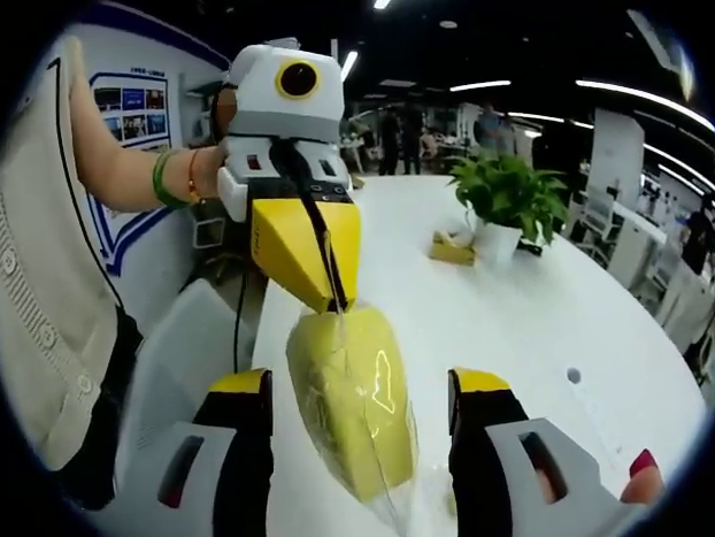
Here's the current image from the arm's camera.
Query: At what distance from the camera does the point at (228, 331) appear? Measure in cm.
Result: 40.0cm
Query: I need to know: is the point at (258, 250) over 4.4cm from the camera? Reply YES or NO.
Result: YES
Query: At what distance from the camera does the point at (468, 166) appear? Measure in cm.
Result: 59.3cm
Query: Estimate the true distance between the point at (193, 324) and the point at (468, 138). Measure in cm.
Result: 550.4cm
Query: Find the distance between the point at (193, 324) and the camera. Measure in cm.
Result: 32.9cm
